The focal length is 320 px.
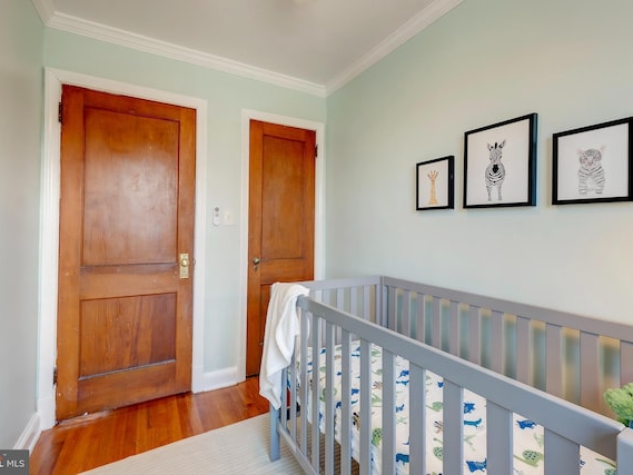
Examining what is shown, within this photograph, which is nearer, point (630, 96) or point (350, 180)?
point (630, 96)

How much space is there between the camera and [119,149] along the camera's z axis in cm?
202

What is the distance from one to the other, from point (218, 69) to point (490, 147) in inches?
76.3

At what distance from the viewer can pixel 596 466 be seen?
923 millimetres

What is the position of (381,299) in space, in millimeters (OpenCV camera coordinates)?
(415, 402, 2055)

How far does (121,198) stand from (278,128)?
1285 mm

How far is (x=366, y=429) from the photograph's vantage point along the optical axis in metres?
1.02

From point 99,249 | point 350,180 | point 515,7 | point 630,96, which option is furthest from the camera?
point 350,180

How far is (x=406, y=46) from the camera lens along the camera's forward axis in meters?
1.99

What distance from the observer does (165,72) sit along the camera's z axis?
2155 millimetres

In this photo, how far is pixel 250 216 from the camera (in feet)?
8.13

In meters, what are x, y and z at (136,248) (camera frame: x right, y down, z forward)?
(-1.20, 0.07, 2.08)

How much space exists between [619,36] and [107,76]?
256 centimetres

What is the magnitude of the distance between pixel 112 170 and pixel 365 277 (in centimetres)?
176

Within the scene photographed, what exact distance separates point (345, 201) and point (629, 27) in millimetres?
1741

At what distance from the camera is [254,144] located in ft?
8.14

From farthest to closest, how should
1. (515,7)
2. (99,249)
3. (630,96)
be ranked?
(99,249), (515,7), (630,96)

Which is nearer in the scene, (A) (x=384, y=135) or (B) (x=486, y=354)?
(B) (x=486, y=354)

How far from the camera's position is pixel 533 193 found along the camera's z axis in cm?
136

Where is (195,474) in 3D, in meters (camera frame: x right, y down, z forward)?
(-0.58, 1.13, 1.50)

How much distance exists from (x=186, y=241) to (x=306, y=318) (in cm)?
124

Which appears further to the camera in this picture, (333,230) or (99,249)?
(333,230)

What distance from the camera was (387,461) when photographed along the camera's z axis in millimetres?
948
